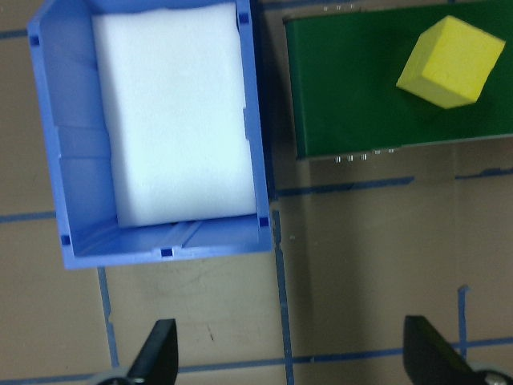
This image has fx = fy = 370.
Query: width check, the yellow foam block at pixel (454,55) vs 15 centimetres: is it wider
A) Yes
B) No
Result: B
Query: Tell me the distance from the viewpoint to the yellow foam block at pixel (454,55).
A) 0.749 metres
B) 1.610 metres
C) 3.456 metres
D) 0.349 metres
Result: D
